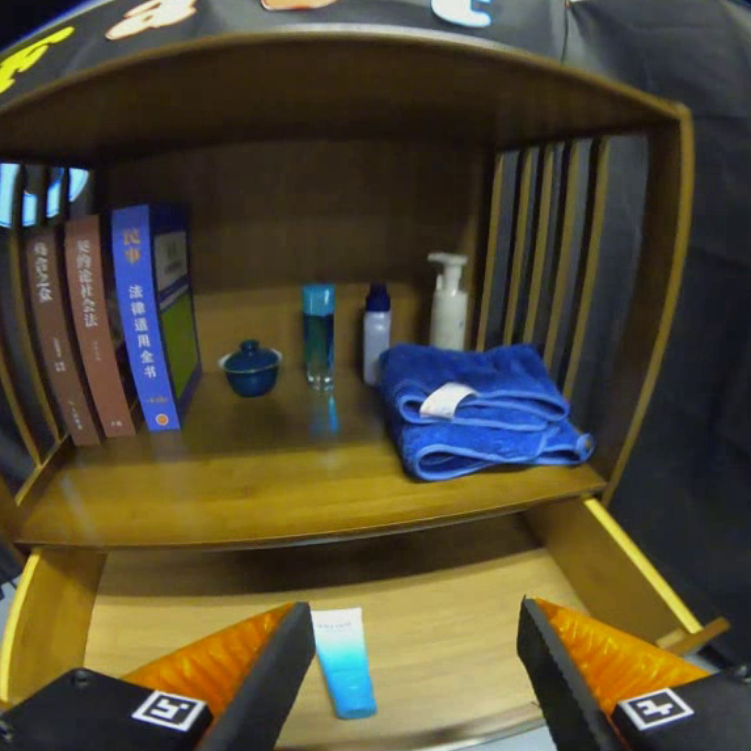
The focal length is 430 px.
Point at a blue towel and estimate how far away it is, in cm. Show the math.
Position in the image: (513, 403)
Opposite edges: (380, 387), (557, 389)
Apparent size = sqrt((557 - 380)^2 + (389 - 387)^2) = 177 px
Physical size ≈ 16.3 cm
Distance = focal length * physical size / apparent size = 430 * 16.3 / 177 = 39.6 cm
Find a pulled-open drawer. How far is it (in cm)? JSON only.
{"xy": [117, 606], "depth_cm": 30.7}
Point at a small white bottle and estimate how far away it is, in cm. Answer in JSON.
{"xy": [448, 311], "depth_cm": 49.1}
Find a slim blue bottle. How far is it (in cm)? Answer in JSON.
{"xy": [315, 294], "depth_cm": 42.9}
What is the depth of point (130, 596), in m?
0.320
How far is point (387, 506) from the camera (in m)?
0.327
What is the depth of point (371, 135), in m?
0.414
